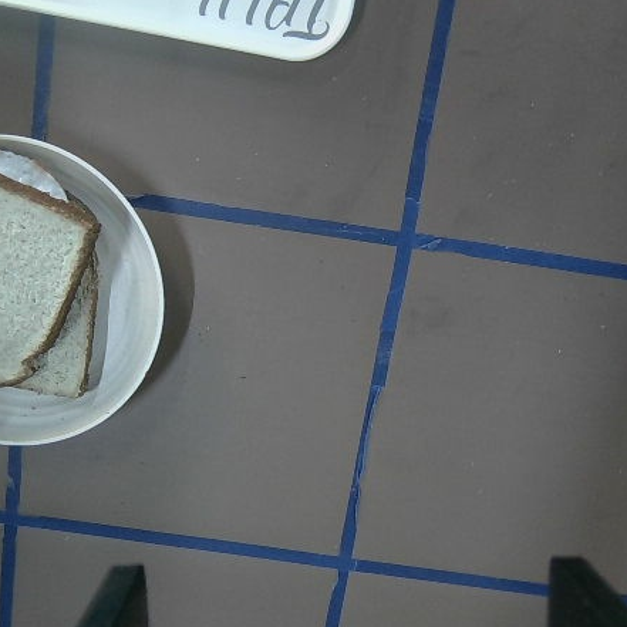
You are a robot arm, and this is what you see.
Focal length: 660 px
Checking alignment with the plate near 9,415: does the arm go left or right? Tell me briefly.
Left, judging by the image.
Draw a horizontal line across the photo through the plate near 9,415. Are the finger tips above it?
No.
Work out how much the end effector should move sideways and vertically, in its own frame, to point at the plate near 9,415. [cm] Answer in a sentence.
The gripper should go 20.7 cm left and 2.8 cm down.
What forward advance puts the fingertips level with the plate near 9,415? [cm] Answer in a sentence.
The plate near 9,415 is 28.9 cm ahead.
